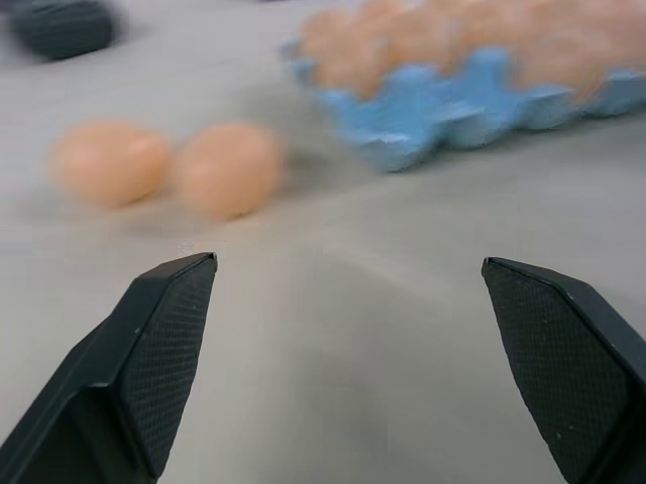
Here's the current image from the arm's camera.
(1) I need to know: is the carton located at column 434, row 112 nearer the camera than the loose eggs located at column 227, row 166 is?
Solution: no
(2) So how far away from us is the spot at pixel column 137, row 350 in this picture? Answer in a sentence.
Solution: From the lens, the spot at pixel column 137, row 350 is about 0.061 meters away.
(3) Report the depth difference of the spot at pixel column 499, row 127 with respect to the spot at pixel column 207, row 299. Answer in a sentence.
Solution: The depth of the spot at pixel column 499, row 127 exceeds that of the spot at pixel column 207, row 299 by 0.108 meters.
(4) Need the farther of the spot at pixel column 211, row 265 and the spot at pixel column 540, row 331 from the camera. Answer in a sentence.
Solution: Of the pair the spot at pixel column 211, row 265 and the spot at pixel column 540, row 331, the one farther out is the spot at pixel column 211, row 265.
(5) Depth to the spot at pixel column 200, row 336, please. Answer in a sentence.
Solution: The camera sees the spot at pixel column 200, row 336 at a depth of 0.089 meters.
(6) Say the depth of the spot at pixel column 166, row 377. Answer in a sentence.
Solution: The spot at pixel column 166, row 377 sits 0.069 meters from the camera.
